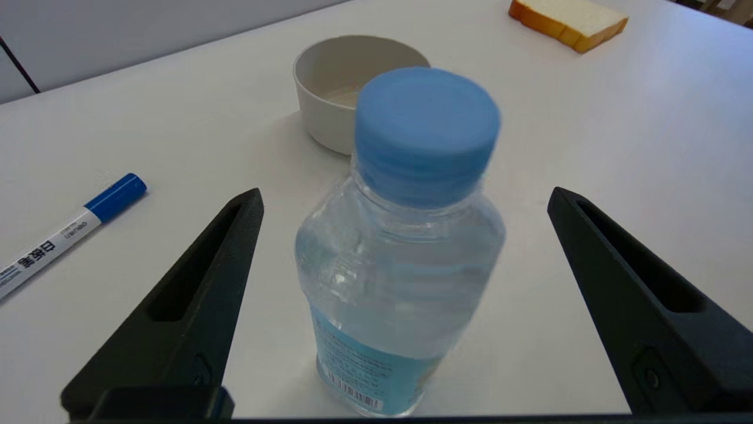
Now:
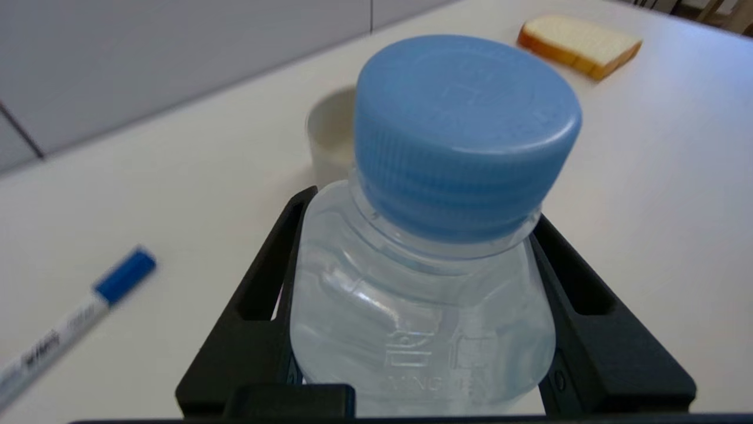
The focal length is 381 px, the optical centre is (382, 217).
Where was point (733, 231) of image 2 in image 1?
[689, 190]
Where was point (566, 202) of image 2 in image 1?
[538, 158]
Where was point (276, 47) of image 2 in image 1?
[271, 1]
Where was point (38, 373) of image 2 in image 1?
[35, 274]
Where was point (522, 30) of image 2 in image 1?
[514, 2]
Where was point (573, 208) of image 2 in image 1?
[544, 163]
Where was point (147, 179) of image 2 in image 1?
[140, 117]
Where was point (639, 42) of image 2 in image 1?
[625, 18]
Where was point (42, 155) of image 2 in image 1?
[39, 91]
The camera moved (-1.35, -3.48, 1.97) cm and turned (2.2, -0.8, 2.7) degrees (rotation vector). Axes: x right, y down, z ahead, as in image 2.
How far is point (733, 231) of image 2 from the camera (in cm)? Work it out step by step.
Match in image 1: (689, 190)
Lens distortion: small
Without the rotation = (689, 190) rotated by (-2.2, 0.8, -2.7) degrees = (696, 190)
Disparity in y = 190 − 231 = -41 px
Pixels from centre = 190 − 217 = -27 px
Depth = (focal length × move down − pixels from centre × move ahead) / disparity = (381 × (-3.48) − (-27) × 1.97) / (-41) = (-1325.88 − (-53.19)) / (-41) = -1272.69 / (-41) = 31.0 cm
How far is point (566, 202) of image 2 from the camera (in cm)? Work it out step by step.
Match in image 1: (538, 158)
Lens distortion: small
Without the rotation = (538, 158) rotated by (-2.2, 0.8, -2.7) degrees = (541, 165)
Disparity in y = 165 − 202 = -37 px
Pixels from centre = 165 − 217 = -52 px
Depth = (focal length × move down − pixels from centre × move ahead) / disparity = (381 × (-3.48) − (-52) × 1.97) / (-37) = (-1325.88 − (-102.44)) / (-37) = -1223.44 / (-37) = 33.1 cm
